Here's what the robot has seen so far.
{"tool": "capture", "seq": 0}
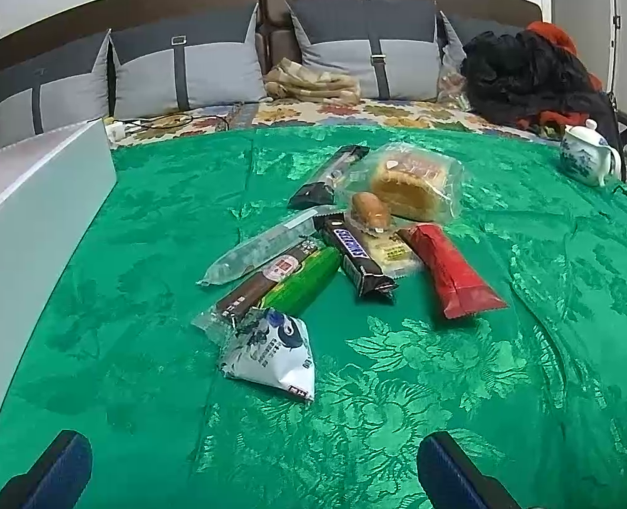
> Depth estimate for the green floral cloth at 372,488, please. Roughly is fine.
It's about 15 centimetres away.
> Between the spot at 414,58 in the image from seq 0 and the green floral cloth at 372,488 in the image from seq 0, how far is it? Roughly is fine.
It's about 144 centimetres.
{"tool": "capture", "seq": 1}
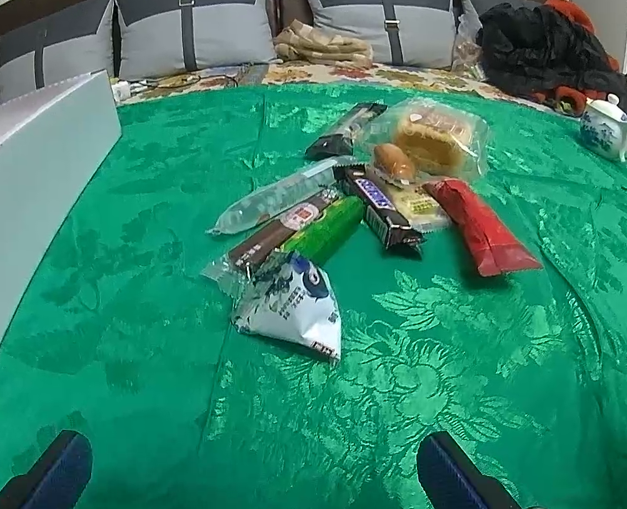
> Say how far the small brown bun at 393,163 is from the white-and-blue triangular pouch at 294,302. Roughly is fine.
That's roughly 16 centimetres.
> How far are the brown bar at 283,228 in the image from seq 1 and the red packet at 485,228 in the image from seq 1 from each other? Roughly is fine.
I'd say 13 centimetres.
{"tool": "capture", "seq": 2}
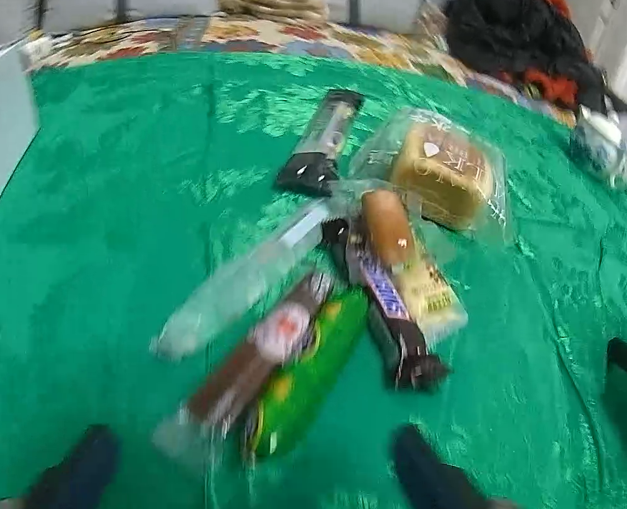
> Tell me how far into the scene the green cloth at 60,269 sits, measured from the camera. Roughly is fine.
Estimated at 19 centimetres.
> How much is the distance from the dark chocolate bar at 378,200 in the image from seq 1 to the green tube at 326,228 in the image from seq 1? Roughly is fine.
It comes to 5 centimetres.
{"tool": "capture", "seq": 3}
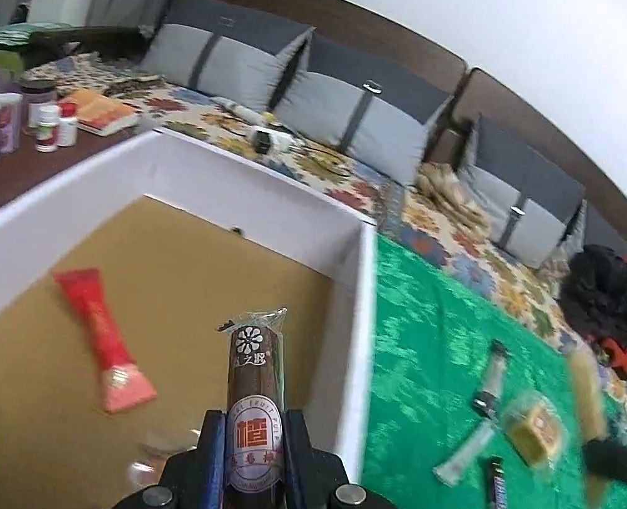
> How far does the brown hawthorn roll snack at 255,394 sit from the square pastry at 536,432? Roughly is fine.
It comes to 46 centimetres.
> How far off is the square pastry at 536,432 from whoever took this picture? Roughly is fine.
It's roughly 40 centimetres from the lens.
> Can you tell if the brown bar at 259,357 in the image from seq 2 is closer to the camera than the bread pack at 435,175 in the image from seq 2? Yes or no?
yes
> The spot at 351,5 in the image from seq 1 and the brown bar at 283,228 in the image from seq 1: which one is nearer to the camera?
The brown bar at 283,228 in the image from seq 1 sits closer.
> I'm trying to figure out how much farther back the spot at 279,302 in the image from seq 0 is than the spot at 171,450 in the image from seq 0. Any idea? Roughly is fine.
Approximately 7 centimetres.
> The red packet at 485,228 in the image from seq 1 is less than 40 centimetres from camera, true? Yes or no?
yes
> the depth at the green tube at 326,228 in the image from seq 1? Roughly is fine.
Roughly 23 centimetres.
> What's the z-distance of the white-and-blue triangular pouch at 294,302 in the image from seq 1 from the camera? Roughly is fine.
Depth: 17 centimetres.
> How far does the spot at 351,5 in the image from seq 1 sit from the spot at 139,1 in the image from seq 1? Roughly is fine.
Somewhere around 74 centimetres.
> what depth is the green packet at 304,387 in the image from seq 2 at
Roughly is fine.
The camera is 15 centimetres from the green packet at 304,387 in the image from seq 2.
